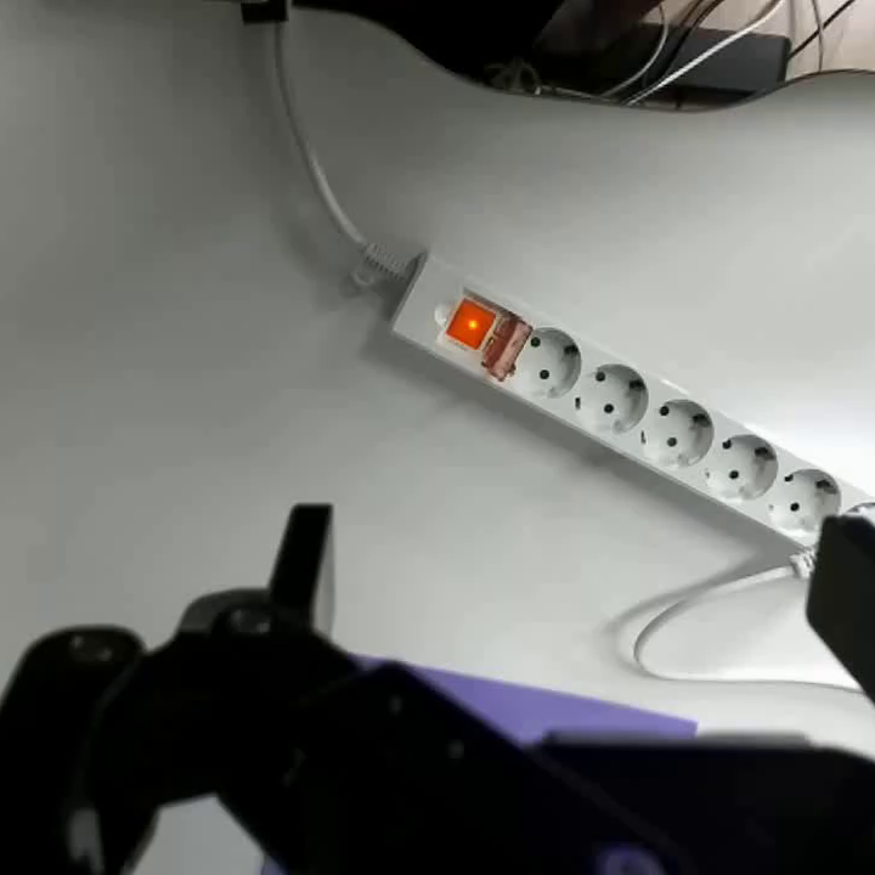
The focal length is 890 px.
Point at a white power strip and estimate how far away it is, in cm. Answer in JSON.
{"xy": [473, 326], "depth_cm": 48.5}
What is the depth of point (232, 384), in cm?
52.0
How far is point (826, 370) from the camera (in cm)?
51.9
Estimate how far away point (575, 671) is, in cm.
57.3
